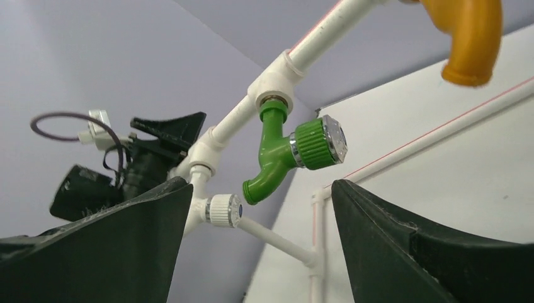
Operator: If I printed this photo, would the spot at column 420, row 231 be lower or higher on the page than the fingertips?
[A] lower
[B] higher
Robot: A
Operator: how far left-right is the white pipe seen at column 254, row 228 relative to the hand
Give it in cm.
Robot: Left by 1.8 cm
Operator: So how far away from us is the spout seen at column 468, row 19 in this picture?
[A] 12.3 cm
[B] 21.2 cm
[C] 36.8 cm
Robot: A
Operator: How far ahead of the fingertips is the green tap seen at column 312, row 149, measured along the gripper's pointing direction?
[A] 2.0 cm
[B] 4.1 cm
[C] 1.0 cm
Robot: B
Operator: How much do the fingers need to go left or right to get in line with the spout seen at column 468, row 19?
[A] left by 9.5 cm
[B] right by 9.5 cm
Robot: B
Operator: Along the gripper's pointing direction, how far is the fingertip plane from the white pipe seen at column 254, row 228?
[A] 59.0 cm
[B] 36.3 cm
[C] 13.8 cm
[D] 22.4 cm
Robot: C
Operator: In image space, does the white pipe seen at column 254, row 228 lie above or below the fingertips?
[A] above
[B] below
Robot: B
